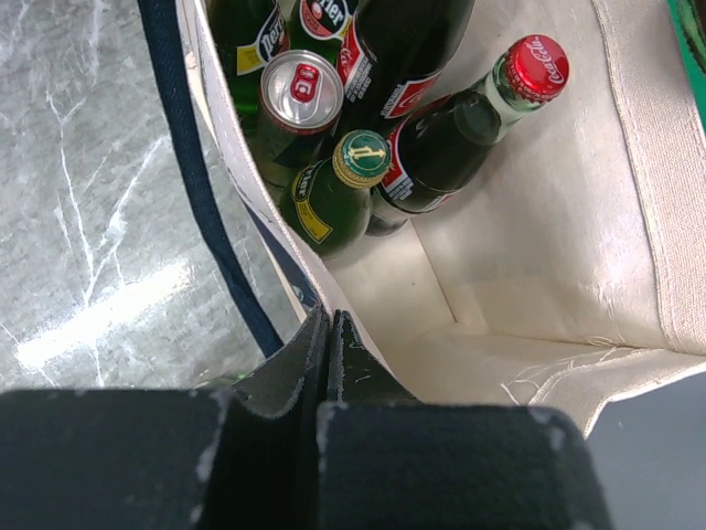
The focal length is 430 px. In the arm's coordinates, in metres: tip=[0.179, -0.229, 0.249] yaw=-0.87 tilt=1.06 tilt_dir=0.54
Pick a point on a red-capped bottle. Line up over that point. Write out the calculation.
Red-capped bottle: at (535, 69)
Where the gripper would land: (273, 328)
Gap right in the picture: about 0.078 m
Gap up in the picture: about 0.100 m
Picture right, in the arm's axes = (cos(yaw), sin(yaw)) = (cos(-0.87), sin(-0.87)) = (0.645, -0.764)
Picture up, in the arm's axes = (-sin(yaw), cos(yaw)) = (0.764, 0.645)
Move = gap right * picture right + gap up * picture up = 0.078 * (0.645, -0.764) + 0.100 * (0.764, 0.645) = (0.127, 0.005) m
Goal = tip + move = (0.179, -0.229) + (0.127, 0.005) = (0.306, -0.224) m
Distance to move = sqrt(0.127^2 + 0.005^2) = 0.127 m
Lined up already (within 0.02 m)? 0.127 >= 0.02, so no
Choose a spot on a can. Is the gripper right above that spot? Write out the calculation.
Can: at (300, 89)
Where the gripper would land: (273, 328)
Gap right in the picture: about -0.001 m
Gap up in the picture: about 0.143 m
Picture right, in the arm's axes = (cos(yaw), sin(yaw)) = (cos(-0.87), sin(-0.87)) = (0.645, -0.764)
Picture up, in the arm's axes = (-sin(yaw), cos(yaw)) = (0.764, 0.645)
Move = gap right * picture right + gap up * picture up = -0.001 * (0.645, -0.764) + 0.143 * (0.764, 0.645) = (0.109, 0.093) m
Goal = tip + move = (0.179, -0.229) + (0.109, 0.093) = (0.288, -0.136) m
Distance to move = sqrt(0.109^2 + 0.093^2) = 0.143 m
Lined up (within 0.02 m)? 0.143 >= 0.02, so no
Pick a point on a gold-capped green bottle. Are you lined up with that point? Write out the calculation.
Gold-capped green bottle: at (360, 158)
Where the gripper would land: (273, 328)
Gap right in the picture: about 0.022 m
Gap up in the picture: about 0.080 m
Picture right, in the arm's axes = (cos(yaw), sin(yaw)) = (cos(-0.87), sin(-0.87)) = (0.645, -0.764)
Picture up, in the arm's axes = (-sin(yaw), cos(yaw)) = (0.764, 0.645)
Move = gap right * picture right + gap up * picture up = 0.022 * (0.645, -0.764) + 0.080 * (0.764, 0.645) = (0.075, 0.035) m
Goal = tip + move = (0.179, -0.229) + (0.075, 0.035) = (0.254, -0.194) m
Distance to move = sqrt(0.075^2 + 0.035^2) = 0.083 m
Lined up (within 0.02 m)? 0.083 >= 0.02, so no
